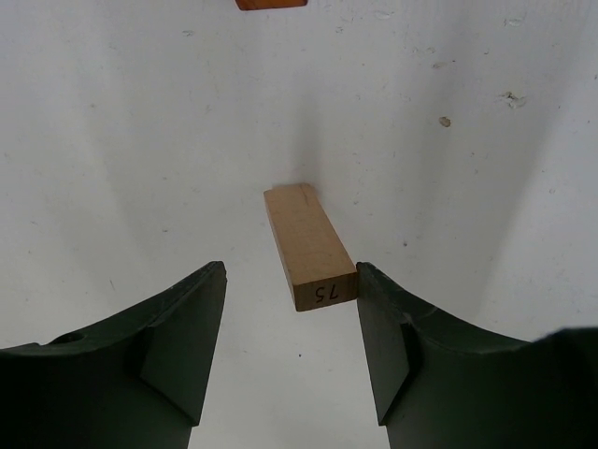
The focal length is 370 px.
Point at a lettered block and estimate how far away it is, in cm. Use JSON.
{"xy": [320, 271], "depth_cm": 13.6}
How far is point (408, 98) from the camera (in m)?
0.16
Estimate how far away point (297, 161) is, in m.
0.19
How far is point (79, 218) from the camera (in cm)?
24.0
